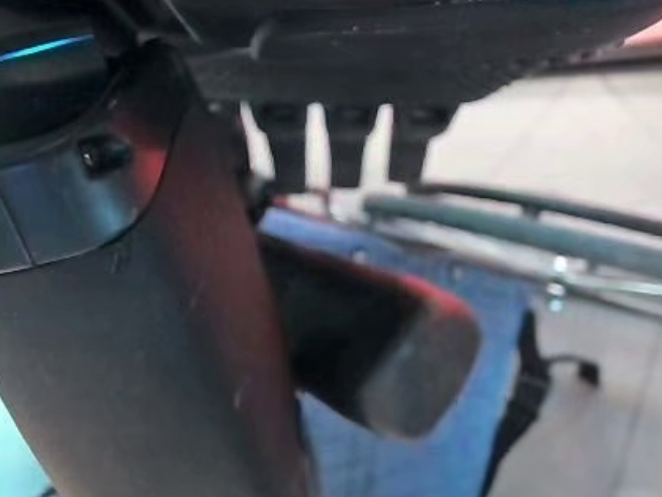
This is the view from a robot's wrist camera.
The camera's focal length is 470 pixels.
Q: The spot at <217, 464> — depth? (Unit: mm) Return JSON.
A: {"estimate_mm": 70}
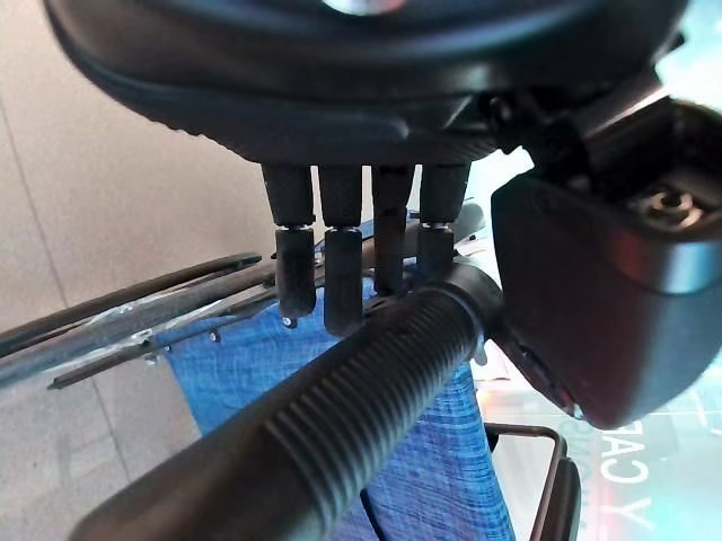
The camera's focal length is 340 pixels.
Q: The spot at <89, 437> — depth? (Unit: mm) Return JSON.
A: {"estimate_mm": 581}
